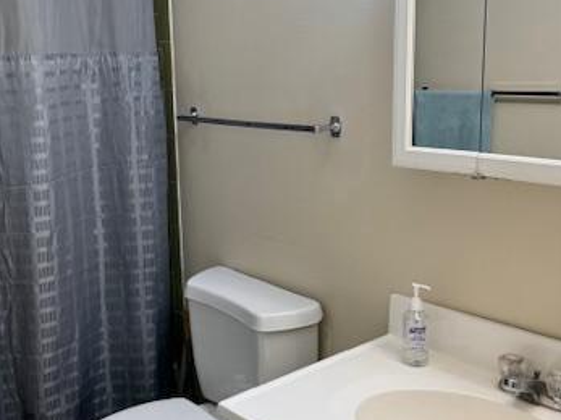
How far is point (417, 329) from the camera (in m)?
1.590
